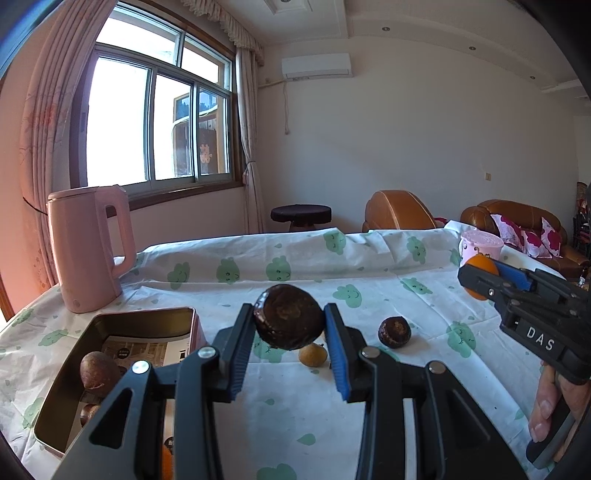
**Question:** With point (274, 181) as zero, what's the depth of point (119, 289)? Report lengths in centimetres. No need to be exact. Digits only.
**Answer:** -219

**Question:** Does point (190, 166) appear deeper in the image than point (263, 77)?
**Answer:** no

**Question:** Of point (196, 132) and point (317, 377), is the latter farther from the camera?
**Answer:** no

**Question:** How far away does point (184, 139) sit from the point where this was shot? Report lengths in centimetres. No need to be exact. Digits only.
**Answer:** 153

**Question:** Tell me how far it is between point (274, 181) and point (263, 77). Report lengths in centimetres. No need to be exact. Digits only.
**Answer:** 137

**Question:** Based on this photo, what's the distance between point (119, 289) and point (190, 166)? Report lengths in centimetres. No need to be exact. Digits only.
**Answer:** 162

